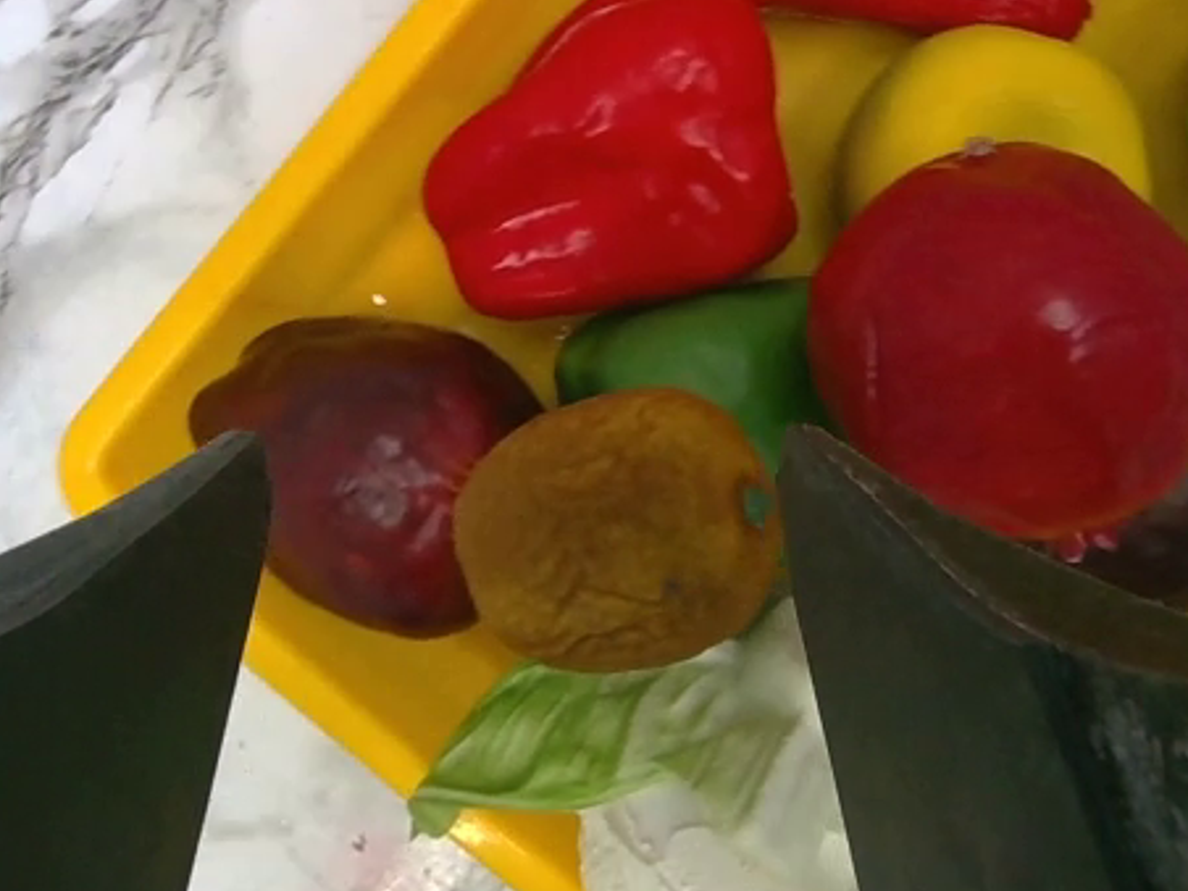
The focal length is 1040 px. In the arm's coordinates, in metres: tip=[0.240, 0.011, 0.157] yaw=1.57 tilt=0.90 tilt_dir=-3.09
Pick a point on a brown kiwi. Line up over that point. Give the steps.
Brown kiwi: at (621, 526)
Spot straight below the gripper: (543, 434)
Error right in the picture ≈ 0.014 m
Error up in the picture ≈ -0.015 m
Picture right, in the arm's axes = (cos(yaw), sin(yaw)) = (cos(1.57), sin(1.57)) = (0.001, 1.000)
Picture up, in the arm's axes = (-sin(yaw), cos(yaw)) = (-1.000, 0.001)
Move = error right × picture right + error up × picture up = 0.014 × (0.001, 1.000) + (-0.015) × (-1.000, 0.001) = (0.015, 0.014) m
New position = tip + move = (0.240, 0.011) + (0.015, 0.014) = (0.255, 0.025) m
Distance to move = √(0.015² + 0.014²) = 0.021 m
Lined up to begin with (within 0.02 m)? 0.021 ≥ 0.02, so no
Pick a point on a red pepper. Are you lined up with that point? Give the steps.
Red pepper: at (634, 159)
Spot straight below the gripper: (543, 434)
Error right in the picture ≈ 0.017 m
Error up in the picture ≈ 0.057 m
Picture right, in the arm's axes = (cos(yaw), sin(yaw)) = (cos(1.57), sin(1.57)) = (0.001, 1.000)
Picture up, in the arm's axes = (-sin(yaw), cos(yaw)) = (-1.000, 0.001)
Move = error right × picture right + error up × picture up = 0.017 × (0.001, 1.000) + 0.057 × (-1.000, 0.001) = (-0.057, 0.017) m
New position = tip + move = (0.240, 0.011) + (-0.057, 0.017) = (0.183, 0.028) m
Distance to move = √((-0.057)² + 0.017²) = 0.059 m
Lined up (within 0.02 m)? 0.059 ≥ 0.02, so no
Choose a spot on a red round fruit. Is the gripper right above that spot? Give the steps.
Red round fruit: at (1013, 337)
Spot straight below the gripper: (543, 434)
Error right in the picture ≈ 0.079 m
Error up in the picture ≈ 0.017 m
Picture right, in the arm's axes = (cos(yaw), sin(yaw)) = (cos(1.57), sin(1.57)) = (0.001, 1.000)
Picture up, in the arm's axes = (-sin(yaw), cos(yaw)) = (-1.000, 0.001)
Move = error right × picture right + error up × picture up = 0.079 × (0.001, 1.000) + 0.017 × (-1.000, 0.001) = (-0.017, 0.079) m
New position = tip + move = (0.240, 0.011) + (-0.017, 0.079) = (0.223, 0.090) m
Distance to move = √((-0.017)² + 0.079²) = 0.081 m
Lined up (within 0.02 m)? 0.081 ≥ 0.02, so no
